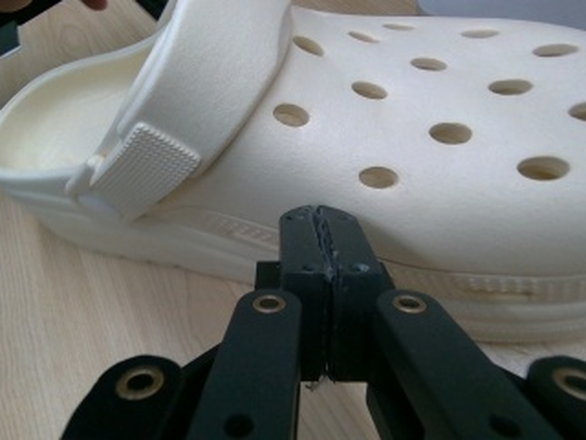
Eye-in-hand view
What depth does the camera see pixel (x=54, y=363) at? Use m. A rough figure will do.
About 0.17 meters.

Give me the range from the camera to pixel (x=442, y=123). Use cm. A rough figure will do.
About 11 centimeters.

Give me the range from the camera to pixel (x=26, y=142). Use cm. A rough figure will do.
About 19 centimeters.

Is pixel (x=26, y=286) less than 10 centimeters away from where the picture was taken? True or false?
False.

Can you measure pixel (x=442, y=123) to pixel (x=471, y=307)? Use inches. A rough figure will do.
About 2 inches.

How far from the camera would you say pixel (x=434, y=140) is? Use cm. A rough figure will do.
About 10 centimeters.

